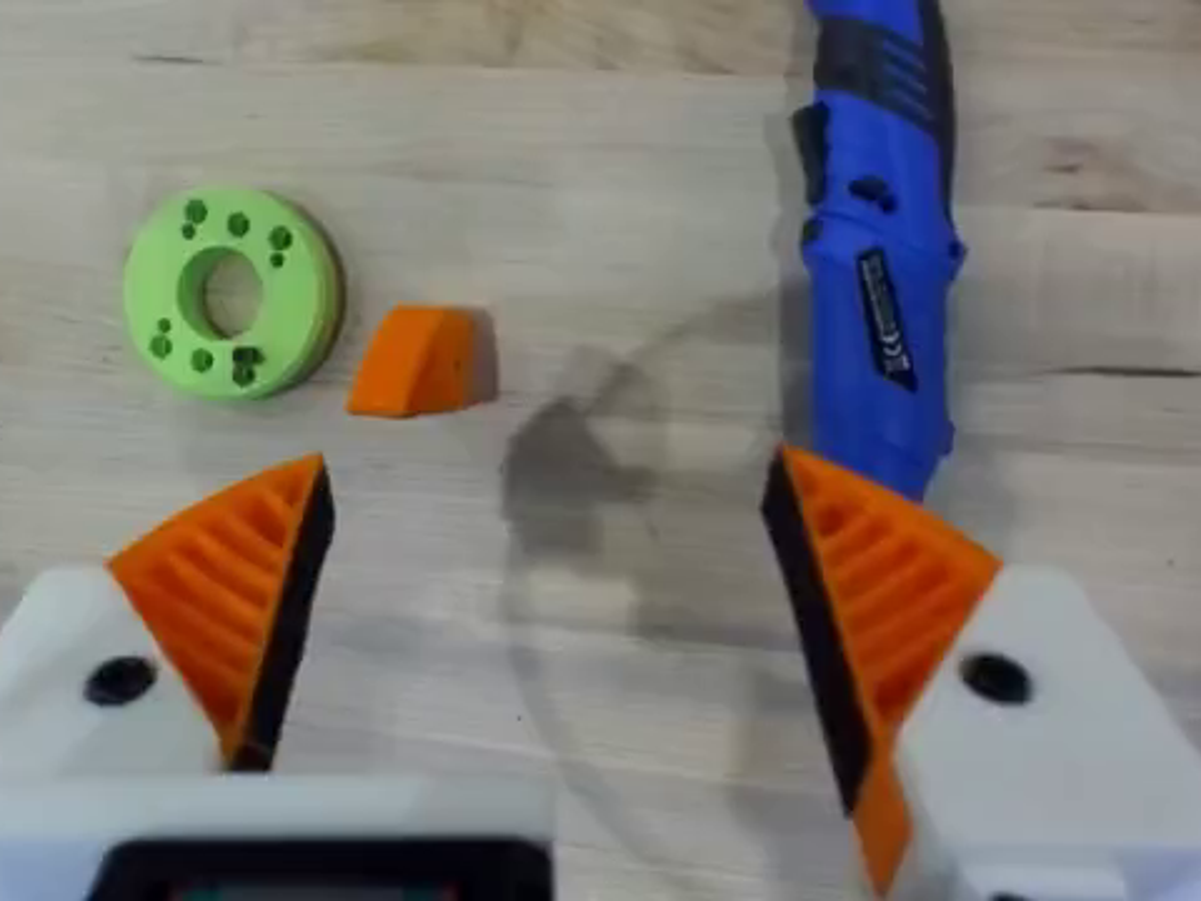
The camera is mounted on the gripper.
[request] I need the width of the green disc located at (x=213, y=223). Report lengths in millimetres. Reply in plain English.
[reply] Looks like 89 millimetres.
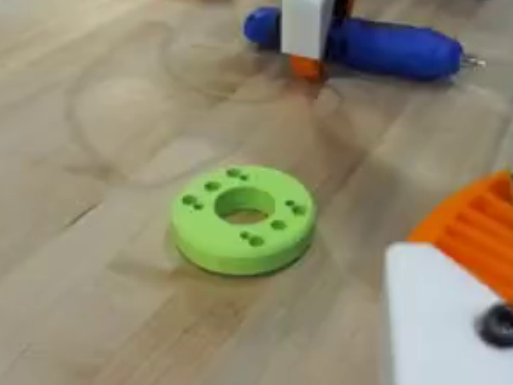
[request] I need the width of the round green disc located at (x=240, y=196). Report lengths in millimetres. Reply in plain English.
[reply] Looks like 84 millimetres.
